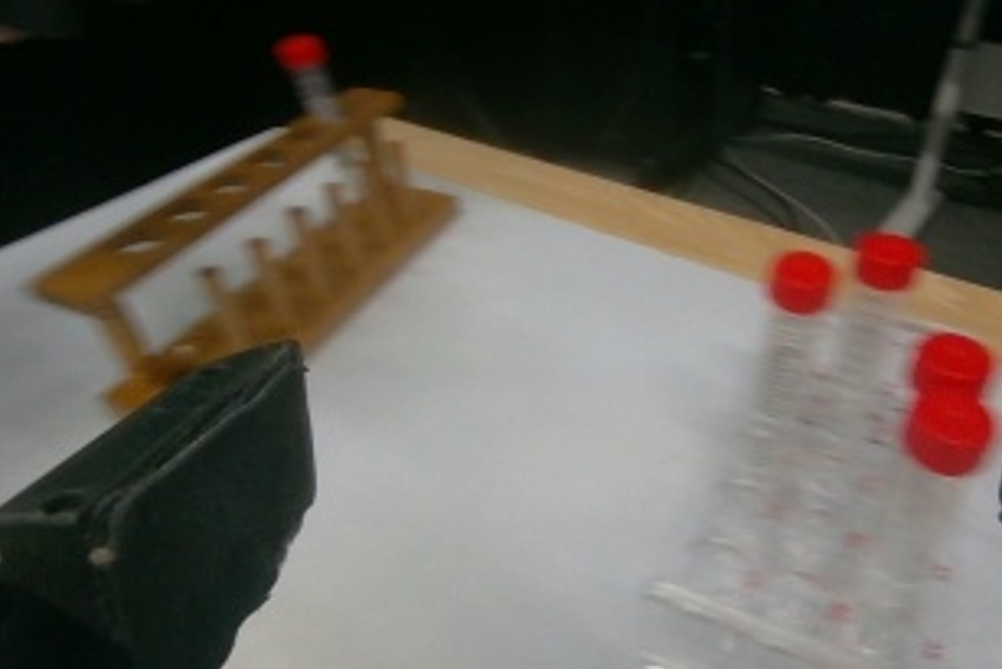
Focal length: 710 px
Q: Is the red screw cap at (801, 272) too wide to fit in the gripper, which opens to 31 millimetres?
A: No
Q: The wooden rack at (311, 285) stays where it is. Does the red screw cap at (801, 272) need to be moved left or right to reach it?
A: left
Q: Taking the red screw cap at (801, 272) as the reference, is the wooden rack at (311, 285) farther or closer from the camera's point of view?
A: farther
